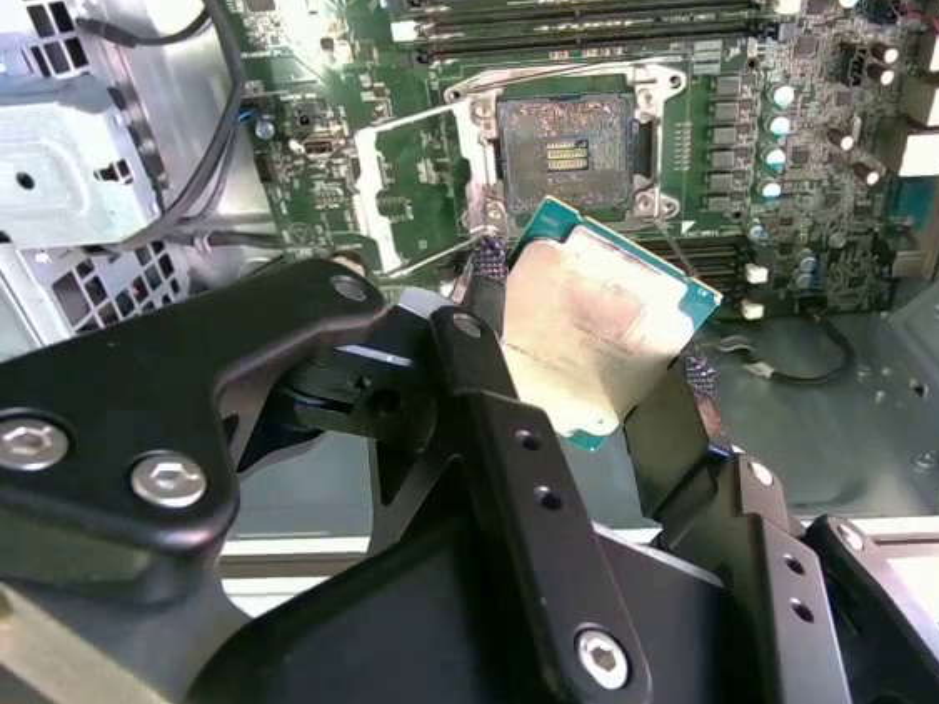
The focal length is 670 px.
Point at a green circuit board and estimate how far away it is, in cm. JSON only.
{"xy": [706, 167], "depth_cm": 29.8}
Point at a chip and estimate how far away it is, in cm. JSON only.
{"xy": [564, 145], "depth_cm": 29.3}
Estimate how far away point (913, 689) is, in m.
0.089
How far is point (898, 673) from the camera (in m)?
0.092
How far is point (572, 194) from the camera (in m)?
0.306
